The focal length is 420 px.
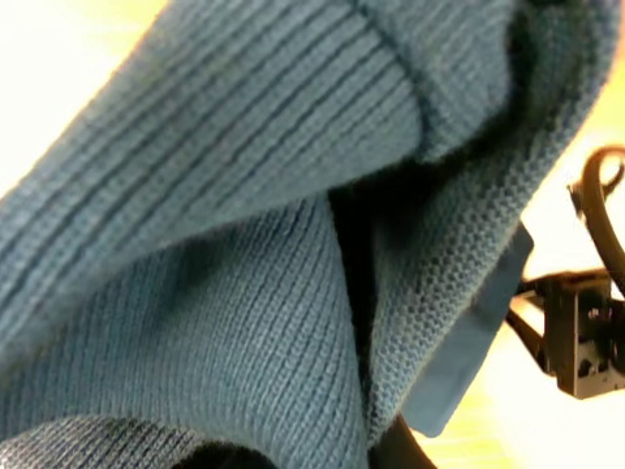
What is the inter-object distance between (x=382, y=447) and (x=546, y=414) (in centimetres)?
36.0

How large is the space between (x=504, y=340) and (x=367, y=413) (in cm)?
30.8

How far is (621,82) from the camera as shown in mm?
327

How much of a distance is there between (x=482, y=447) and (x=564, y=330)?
166 mm

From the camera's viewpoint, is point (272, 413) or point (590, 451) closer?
point (272, 413)

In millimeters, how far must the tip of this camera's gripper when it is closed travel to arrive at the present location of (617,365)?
209

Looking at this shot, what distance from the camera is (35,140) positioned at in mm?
288

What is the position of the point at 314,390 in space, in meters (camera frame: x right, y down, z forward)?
(0.000, 0.026, 0.070)

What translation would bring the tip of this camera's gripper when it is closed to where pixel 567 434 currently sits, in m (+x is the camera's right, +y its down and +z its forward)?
(0.214, 0.137, 0.251)

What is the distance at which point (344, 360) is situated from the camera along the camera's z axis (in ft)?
0.239

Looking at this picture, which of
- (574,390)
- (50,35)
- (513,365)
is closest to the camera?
(574,390)

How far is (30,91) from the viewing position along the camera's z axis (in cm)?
28.5

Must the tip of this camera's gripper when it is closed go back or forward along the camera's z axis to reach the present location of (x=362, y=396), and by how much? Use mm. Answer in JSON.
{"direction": "back", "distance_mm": 22}

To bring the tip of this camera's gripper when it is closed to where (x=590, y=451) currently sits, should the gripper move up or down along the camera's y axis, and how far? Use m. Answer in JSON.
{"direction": "down", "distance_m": 0.154}

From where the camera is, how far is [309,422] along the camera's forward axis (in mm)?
68

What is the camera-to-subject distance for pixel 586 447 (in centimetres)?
34.9

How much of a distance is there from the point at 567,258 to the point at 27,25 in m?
0.425

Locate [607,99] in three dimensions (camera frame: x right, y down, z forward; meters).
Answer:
(0.239, -0.109, 0.327)

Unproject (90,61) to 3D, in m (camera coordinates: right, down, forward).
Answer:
(-0.147, -0.115, 0.287)

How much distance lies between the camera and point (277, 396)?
0.070 metres

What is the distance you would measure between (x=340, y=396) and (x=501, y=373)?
31.7 centimetres

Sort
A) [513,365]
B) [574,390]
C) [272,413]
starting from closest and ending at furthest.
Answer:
[272,413]
[574,390]
[513,365]

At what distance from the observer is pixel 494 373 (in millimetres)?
335

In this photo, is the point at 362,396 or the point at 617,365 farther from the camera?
the point at 617,365

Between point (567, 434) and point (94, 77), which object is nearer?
point (94, 77)

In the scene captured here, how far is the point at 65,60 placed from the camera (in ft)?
0.937

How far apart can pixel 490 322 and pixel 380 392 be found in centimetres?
26.0
